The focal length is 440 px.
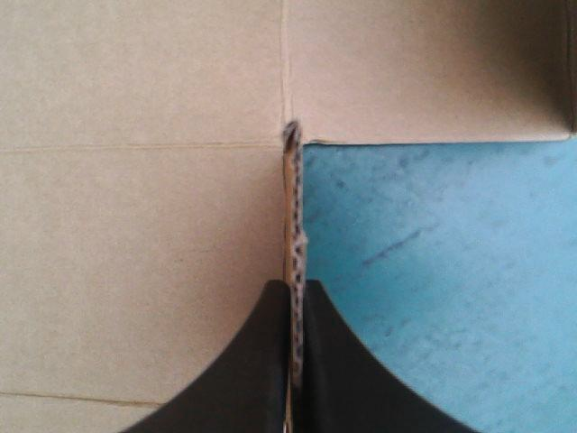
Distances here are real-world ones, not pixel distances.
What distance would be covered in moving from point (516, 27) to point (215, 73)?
0.375 feet

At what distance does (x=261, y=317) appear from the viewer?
97 millimetres

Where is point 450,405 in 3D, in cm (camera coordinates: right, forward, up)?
(6.2, 17.3, -8.1)

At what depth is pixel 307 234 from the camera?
17.6 cm

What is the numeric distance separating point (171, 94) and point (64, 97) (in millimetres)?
44

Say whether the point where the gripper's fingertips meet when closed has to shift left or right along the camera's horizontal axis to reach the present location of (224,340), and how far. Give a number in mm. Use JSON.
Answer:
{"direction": "left", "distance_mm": 27}

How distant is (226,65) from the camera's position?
17.6 cm

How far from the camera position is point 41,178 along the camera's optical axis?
182 mm

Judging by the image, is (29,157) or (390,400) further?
(29,157)

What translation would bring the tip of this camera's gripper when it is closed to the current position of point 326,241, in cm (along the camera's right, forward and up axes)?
(1.4, 5.2, 1.4)

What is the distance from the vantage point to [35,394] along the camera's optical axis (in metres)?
0.183

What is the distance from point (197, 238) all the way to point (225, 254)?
13 mm

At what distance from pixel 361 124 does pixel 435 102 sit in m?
0.028

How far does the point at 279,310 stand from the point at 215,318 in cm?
8.6

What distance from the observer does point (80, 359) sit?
181 millimetres

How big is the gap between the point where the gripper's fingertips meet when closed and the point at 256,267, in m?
0.056

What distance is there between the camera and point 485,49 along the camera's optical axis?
0.168 meters

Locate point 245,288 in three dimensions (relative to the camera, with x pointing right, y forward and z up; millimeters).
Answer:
(-17, 177, -37)

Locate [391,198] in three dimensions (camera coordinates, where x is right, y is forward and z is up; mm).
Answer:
(40, 172, -1)

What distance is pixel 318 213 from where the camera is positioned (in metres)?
0.175

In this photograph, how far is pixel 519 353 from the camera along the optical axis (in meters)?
0.170

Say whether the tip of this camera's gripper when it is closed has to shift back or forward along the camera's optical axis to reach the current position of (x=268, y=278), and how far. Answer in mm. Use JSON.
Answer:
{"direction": "forward", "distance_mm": 54}

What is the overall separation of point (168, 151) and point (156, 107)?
1.8 centimetres

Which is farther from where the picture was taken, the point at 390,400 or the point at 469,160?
the point at 469,160
